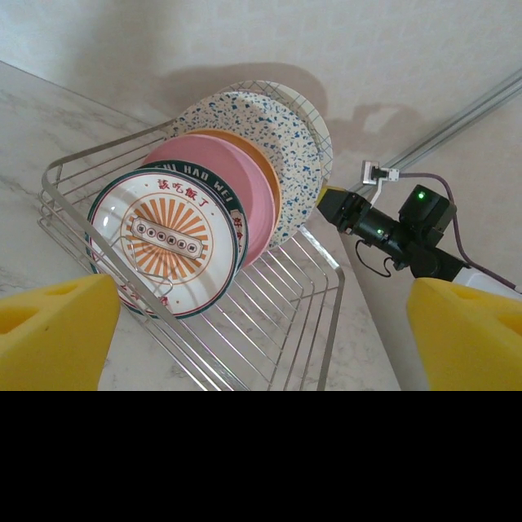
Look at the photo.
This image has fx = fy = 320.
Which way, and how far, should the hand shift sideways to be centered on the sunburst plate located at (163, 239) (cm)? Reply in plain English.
Best guess: 11.7cm to the left.
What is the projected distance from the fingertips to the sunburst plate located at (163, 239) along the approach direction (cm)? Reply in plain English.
I'd say 22.6cm.
